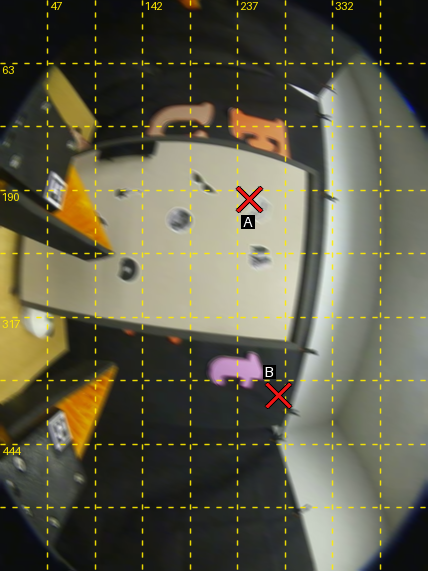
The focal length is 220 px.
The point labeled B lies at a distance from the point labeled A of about 48.9 inches.
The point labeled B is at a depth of 46.5 inches.
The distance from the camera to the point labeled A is 14.5 inches.
